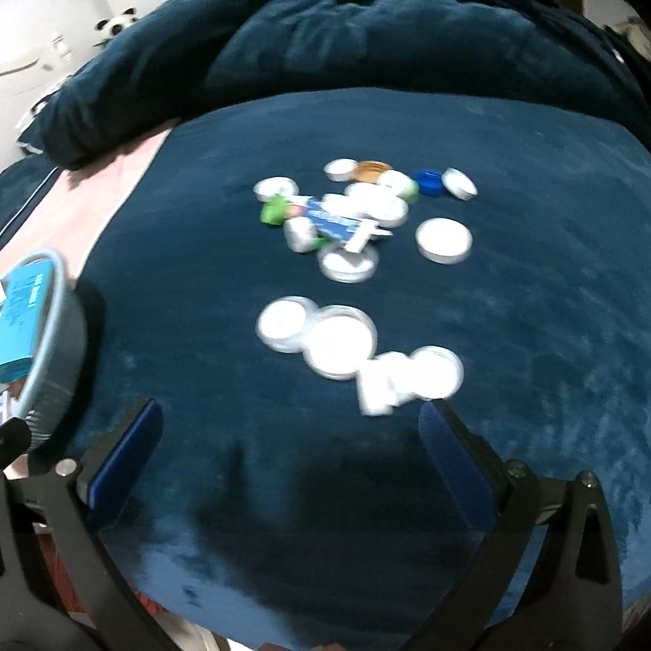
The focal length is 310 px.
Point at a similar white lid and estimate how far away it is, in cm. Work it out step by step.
Pixel: (281, 324)
Endpoints: (273, 349), (294, 296)
Size in the image = √((294 - 273)² + (349 - 296)²) = 57 px
Actual size ≈ 3.9 cm
Distance = focal length · actual size / size in the image = 310 · 3.9 / 57 = 21.2 cm
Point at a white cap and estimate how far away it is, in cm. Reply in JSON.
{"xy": [442, 240], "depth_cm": 21.0}
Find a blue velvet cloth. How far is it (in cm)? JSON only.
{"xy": [281, 516], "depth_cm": 15.5}
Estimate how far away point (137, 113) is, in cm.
47.7
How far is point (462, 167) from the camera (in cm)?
26.5
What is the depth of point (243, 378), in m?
0.210
